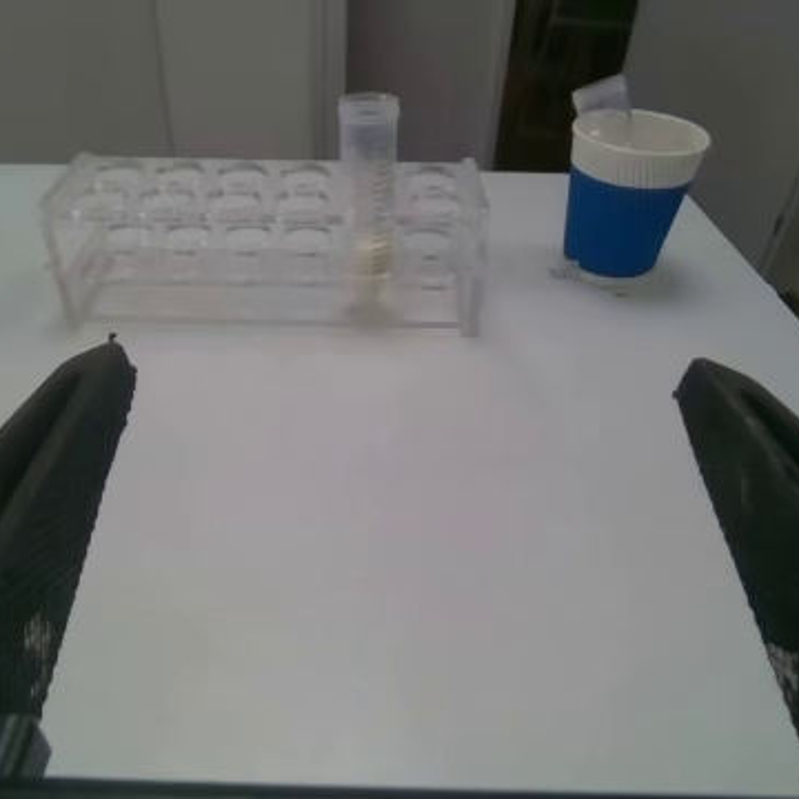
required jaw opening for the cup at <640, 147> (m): 0.064
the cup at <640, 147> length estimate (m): 0.100
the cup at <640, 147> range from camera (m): 0.433
